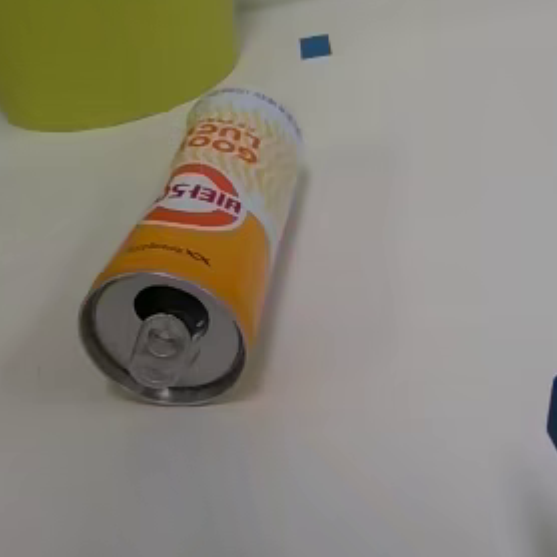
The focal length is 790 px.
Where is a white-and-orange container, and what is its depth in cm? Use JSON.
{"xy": [185, 303], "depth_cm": 23.1}
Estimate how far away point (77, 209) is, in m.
0.368
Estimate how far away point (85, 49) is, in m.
0.423
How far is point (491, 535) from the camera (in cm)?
19.0
